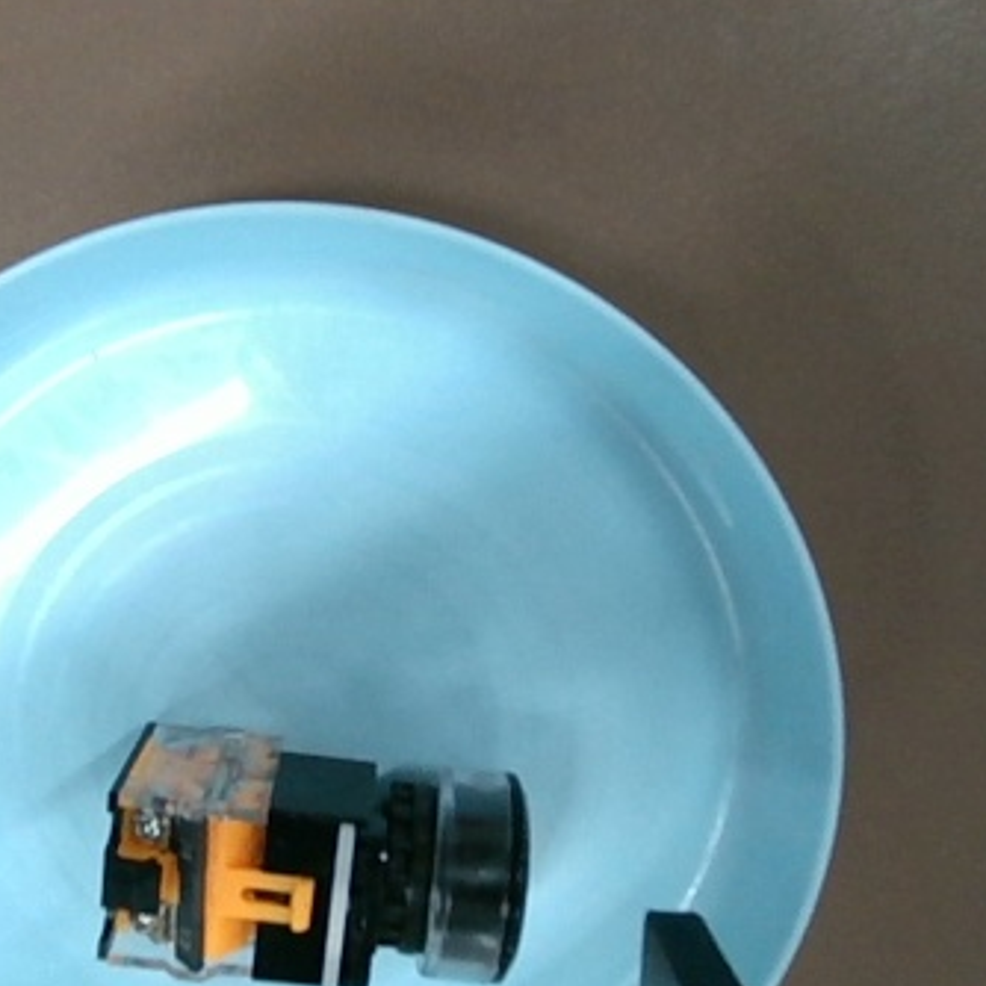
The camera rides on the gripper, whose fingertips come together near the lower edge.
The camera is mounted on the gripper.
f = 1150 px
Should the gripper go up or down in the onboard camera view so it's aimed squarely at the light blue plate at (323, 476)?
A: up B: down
A: up
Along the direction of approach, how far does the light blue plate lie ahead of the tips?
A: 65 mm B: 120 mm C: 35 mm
C: 35 mm
